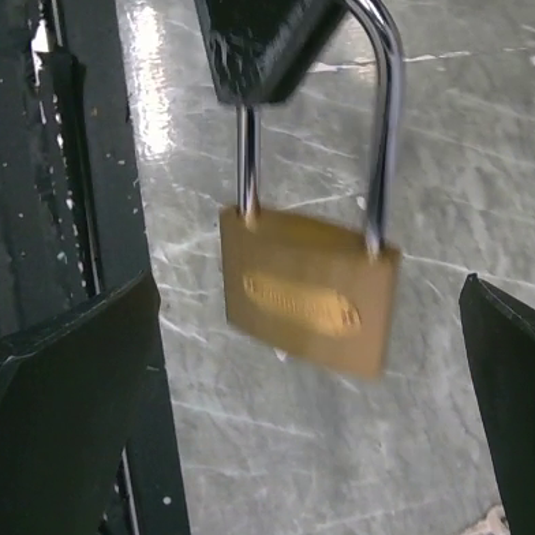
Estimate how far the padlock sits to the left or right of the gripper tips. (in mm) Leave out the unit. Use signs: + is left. -1
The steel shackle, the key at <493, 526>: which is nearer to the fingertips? steel shackle
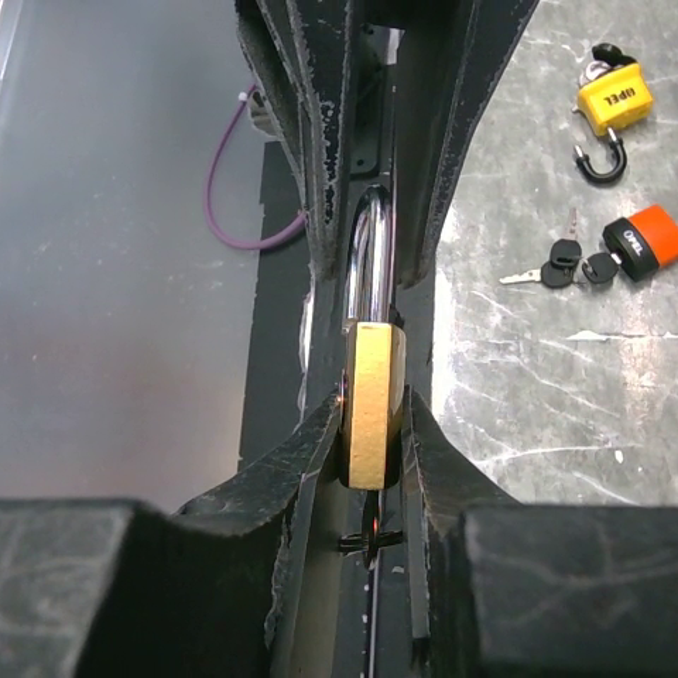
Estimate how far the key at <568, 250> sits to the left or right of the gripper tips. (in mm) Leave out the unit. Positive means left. -134
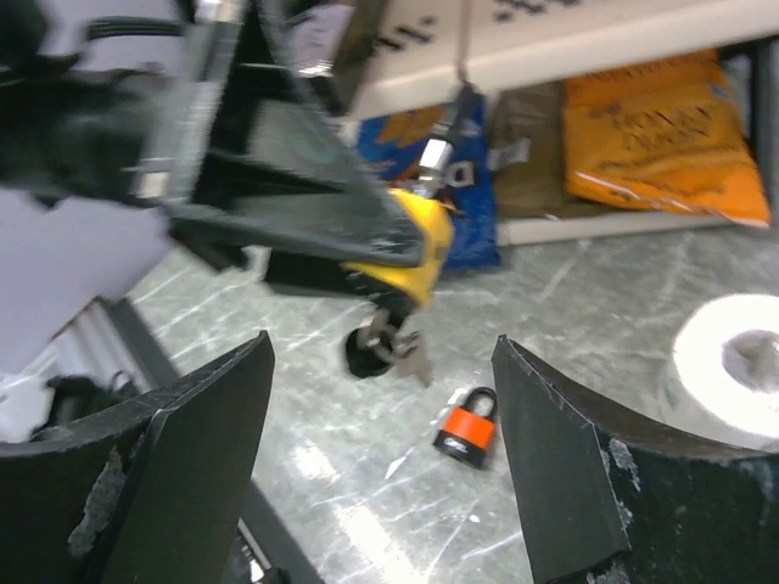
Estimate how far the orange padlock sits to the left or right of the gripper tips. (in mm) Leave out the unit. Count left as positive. -63
